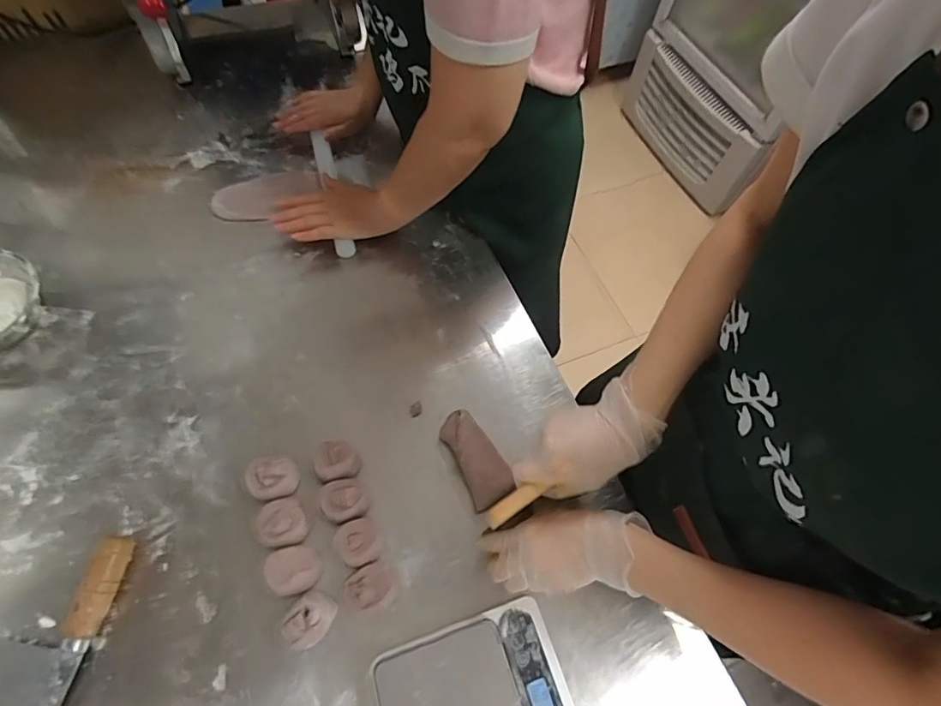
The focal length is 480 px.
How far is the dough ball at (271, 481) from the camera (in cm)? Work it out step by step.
Opposite edges: (244, 478), (299, 478)
True span ≈ 6.2 cm
Span in pixels = 299 - 244 = 55 px
Distance = focal length · true span / span in pixels = 480 · 6.2 / 55 = 54.1 cm
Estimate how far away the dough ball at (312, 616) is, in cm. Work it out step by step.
Opposite edges: (327, 595), (289, 647)
True span ≈ 6.3 cm
Span in pixels = √((327 - 289)² + (647 - 595)²) = 64 px
Distance = focal length · true span / span in pixels = 480 · 6.3 / 64 = 47.2 cm
